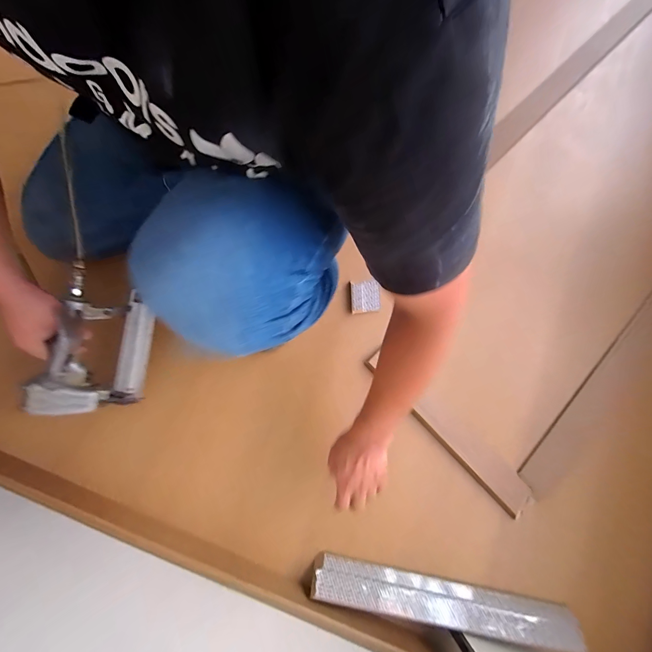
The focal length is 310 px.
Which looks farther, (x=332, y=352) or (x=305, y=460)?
(x=332, y=352)

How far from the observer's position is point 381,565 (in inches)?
24.33

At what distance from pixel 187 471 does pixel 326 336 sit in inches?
14.78

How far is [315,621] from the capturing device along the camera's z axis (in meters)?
0.54

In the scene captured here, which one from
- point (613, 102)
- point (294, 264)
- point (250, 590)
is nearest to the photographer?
point (294, 264)

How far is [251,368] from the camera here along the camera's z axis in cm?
66.1

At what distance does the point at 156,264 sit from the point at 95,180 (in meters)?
0.42

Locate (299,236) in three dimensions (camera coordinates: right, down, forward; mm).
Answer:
(-23, -78, 271)

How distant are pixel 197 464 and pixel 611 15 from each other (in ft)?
6.10

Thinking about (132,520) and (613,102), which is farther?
(613,102)

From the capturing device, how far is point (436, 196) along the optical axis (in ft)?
0.65

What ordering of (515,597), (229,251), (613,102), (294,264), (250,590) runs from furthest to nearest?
(613,102), (515,597), (250,590), (294,264), (229,251)

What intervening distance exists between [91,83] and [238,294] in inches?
8.42

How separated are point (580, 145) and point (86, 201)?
1.27m

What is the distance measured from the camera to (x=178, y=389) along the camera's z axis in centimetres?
60.7

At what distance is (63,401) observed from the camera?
52.6 centimetres

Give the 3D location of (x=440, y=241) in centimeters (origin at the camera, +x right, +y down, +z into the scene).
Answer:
(8.9, -6.6, 24.1)

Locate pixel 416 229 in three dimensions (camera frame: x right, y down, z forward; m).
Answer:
(0.064, -0.068, 0.220)

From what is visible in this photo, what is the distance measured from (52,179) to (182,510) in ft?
1.99

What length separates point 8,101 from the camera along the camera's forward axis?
0.67 metres

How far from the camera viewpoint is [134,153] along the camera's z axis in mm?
473

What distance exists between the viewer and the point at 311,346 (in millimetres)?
691

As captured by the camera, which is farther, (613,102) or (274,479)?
(613,102)
